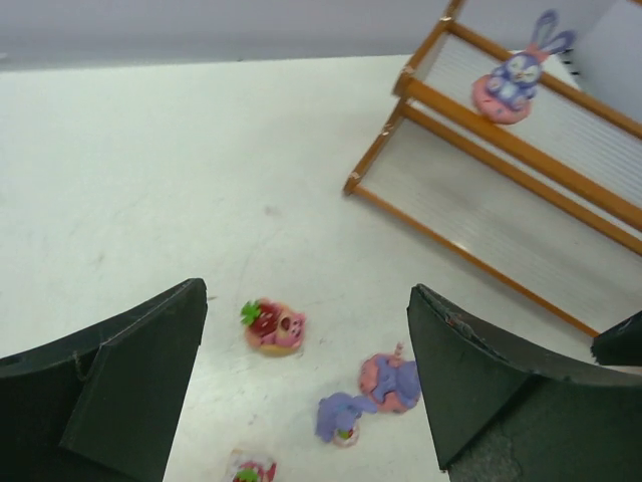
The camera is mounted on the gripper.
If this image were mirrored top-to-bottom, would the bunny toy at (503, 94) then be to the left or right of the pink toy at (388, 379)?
Right.

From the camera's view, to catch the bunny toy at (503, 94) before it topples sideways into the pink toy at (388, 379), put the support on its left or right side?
Left.

